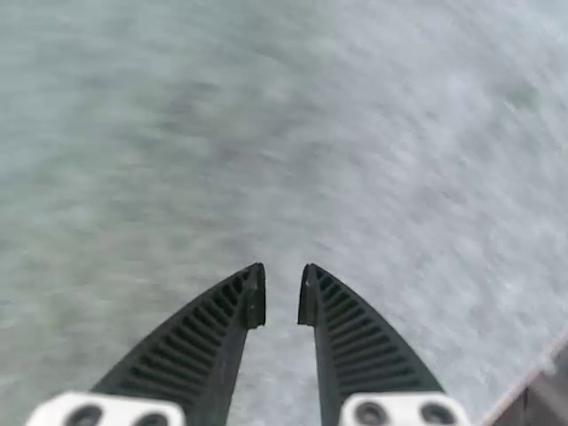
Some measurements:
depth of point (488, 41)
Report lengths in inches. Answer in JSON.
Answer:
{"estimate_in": 7.2}
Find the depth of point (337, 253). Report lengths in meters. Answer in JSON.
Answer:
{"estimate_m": 0.174}
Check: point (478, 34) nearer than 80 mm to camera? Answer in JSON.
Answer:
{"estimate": false}
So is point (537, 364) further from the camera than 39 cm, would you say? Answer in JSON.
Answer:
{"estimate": false}
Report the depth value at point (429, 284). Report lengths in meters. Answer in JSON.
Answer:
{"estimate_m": 0.180}
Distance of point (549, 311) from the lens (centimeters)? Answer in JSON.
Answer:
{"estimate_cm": 18.9}
